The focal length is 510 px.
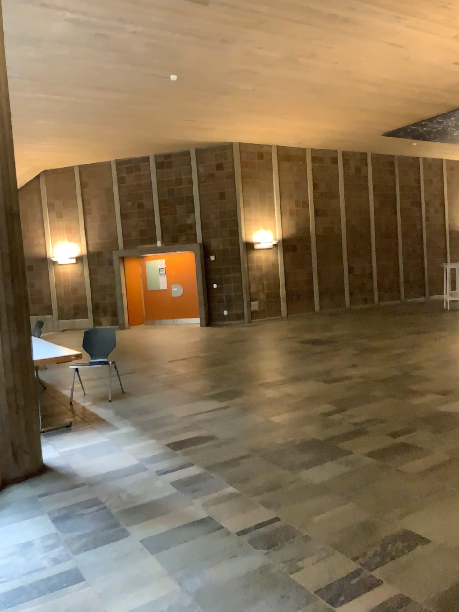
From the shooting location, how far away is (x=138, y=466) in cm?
385

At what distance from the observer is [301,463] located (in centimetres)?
370

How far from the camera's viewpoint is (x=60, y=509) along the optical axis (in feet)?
10.6

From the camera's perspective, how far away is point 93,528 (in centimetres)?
295

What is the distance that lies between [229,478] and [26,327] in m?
1.87

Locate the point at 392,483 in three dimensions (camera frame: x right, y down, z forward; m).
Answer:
(1.04, 1.15, 3.30)

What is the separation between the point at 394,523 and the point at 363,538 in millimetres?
238

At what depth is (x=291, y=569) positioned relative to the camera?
244cm

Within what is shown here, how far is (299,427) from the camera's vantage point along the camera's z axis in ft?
14.7

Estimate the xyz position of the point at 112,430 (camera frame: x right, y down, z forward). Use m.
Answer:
(-1.10, 1.17, 4.76)

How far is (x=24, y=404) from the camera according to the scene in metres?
3.76

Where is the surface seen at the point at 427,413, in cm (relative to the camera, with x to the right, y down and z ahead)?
(180, 100, 468)

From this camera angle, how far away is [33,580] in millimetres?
2498

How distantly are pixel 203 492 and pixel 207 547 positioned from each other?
2.17 feet

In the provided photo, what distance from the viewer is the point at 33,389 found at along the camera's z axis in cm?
384
